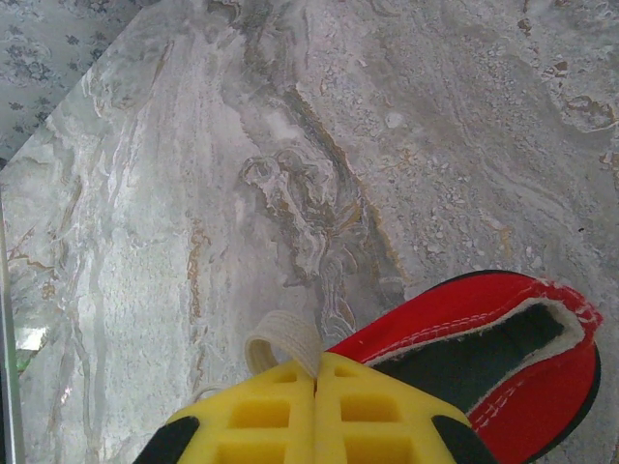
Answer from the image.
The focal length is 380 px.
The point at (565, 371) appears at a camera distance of four inches.
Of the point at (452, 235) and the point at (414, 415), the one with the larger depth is the point at (452, 235).
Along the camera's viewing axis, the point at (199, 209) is eleven inches out.
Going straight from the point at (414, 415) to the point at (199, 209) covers nine inches.
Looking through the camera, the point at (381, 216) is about eight inches away.
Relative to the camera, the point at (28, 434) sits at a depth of eleven inches.
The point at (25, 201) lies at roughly sixteen inches from the camera.
